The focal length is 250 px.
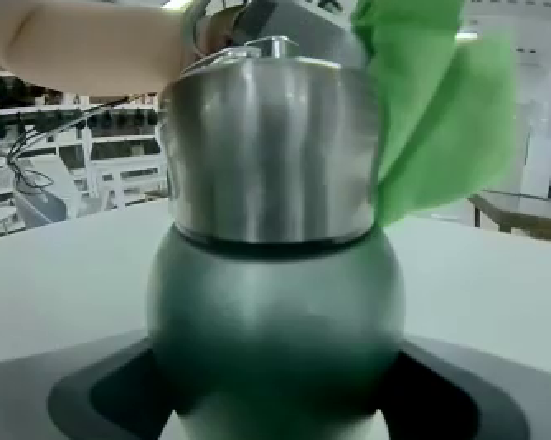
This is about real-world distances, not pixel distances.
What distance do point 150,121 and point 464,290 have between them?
385.3 centimetres

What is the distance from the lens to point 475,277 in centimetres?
21.8

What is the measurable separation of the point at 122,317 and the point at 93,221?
28.9cm

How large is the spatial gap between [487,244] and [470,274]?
11.1 centimetres

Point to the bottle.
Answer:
(273, 269)

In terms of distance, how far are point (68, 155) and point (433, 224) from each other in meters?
3.534

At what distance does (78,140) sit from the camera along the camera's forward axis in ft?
8.173

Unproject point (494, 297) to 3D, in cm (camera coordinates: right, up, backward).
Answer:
(20.4, -7.5, -18.4)

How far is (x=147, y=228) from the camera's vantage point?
355mm

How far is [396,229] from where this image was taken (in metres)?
0.348

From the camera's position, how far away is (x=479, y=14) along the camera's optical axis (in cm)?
208.6

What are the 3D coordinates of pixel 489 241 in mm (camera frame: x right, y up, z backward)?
(309, -34, -295)

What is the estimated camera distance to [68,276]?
0.713 feet

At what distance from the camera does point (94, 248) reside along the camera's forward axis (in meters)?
0.283

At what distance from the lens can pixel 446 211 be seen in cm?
326.5
